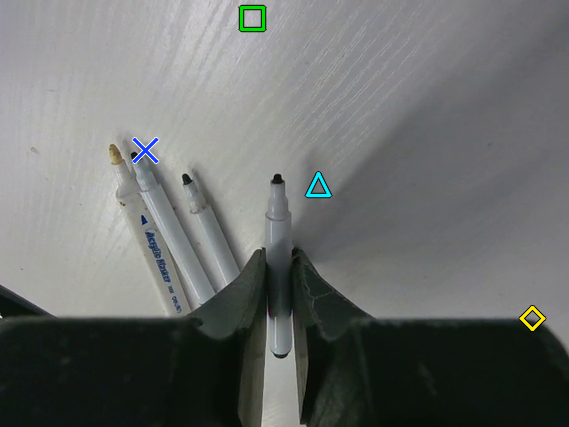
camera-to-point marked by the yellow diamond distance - 5.4 inches
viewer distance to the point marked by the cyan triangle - 4.9 inches
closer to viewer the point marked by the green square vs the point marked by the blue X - The point marked by the green square
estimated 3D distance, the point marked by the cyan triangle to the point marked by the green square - 2.2 inches
